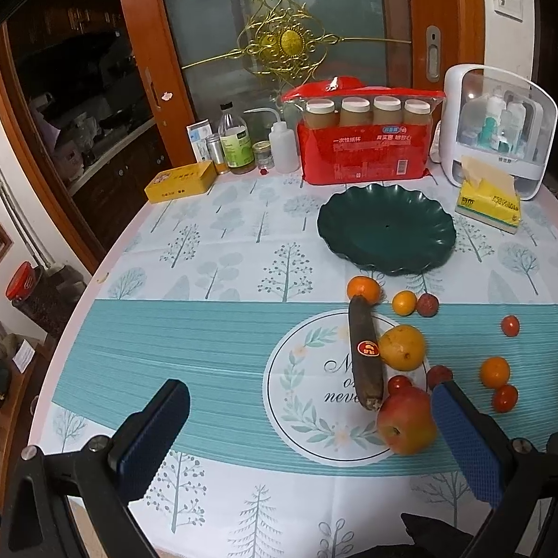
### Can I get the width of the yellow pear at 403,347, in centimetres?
5.3 centimetres

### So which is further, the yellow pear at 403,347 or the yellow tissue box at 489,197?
the yellow tissue box

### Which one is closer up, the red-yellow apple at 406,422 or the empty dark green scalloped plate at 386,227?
the red-yellow apple

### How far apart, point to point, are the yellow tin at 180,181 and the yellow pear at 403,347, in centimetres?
64.2 centimetres

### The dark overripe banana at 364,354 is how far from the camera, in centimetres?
31.8 centimetres

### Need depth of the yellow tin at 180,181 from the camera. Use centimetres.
63.0 centimetres

